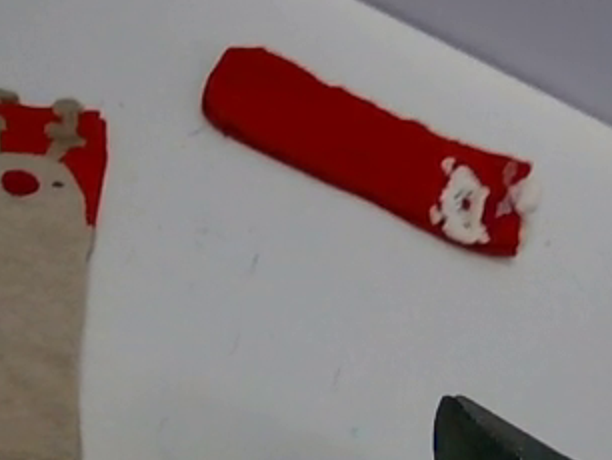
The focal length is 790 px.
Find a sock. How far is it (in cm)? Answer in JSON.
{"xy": [467, 193], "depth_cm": 54.4}
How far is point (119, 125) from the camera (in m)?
0.504
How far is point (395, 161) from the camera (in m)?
0.540
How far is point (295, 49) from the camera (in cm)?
57.5
